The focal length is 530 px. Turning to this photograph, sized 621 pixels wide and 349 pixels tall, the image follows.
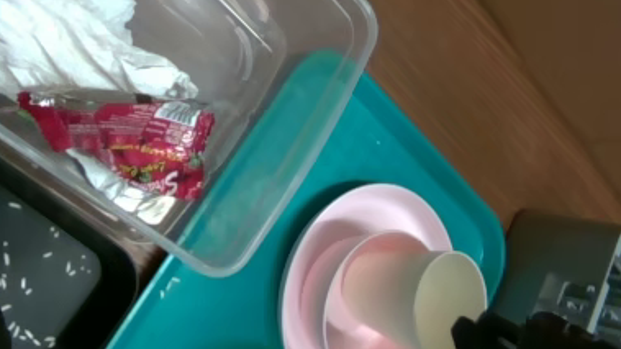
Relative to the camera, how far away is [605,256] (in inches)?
19.57

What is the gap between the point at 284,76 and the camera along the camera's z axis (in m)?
0.39

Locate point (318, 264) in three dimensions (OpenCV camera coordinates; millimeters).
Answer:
(5, 66, 402)

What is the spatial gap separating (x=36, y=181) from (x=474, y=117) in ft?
1.34

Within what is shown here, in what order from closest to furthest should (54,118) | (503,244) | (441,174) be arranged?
(54,118)
(441,174)
(503,244)

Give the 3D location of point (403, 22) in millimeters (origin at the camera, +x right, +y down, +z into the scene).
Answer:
(84, -139, 484)

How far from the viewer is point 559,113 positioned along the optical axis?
62.9cm

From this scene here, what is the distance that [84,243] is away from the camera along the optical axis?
319mm

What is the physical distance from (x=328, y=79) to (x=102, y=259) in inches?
7.06

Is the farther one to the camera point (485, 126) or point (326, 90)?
point (485, 126)

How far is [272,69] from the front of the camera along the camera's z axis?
0.39m

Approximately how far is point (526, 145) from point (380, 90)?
23.4 centimetres

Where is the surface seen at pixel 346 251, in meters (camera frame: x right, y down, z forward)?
(0.025, 0.056, 0.399)

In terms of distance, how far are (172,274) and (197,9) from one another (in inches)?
7.17

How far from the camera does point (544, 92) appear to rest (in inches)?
24.15

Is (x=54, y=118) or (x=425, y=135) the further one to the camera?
(x=425, y=135)

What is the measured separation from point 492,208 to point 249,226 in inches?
13.81

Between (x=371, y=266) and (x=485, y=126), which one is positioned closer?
(x=371, y=266)

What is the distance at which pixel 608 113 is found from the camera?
1.943ft

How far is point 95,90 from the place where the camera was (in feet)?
0.90

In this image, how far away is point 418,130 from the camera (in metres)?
0.50

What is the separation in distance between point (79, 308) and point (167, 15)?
196mm

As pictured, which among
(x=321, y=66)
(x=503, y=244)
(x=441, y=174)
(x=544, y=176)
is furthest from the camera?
(x=544, y=176)
